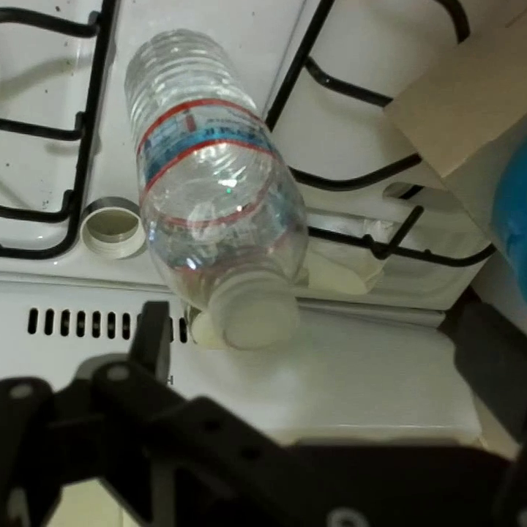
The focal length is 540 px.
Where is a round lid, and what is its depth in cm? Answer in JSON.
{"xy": [253, 302], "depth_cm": 17.1}
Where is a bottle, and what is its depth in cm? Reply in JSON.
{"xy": [224, 217], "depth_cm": 18.5}
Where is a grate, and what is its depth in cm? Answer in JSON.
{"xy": [84, 324], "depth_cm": 38.8}
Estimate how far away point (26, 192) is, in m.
0.37
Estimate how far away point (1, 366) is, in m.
0.35
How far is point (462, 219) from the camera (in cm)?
42.8
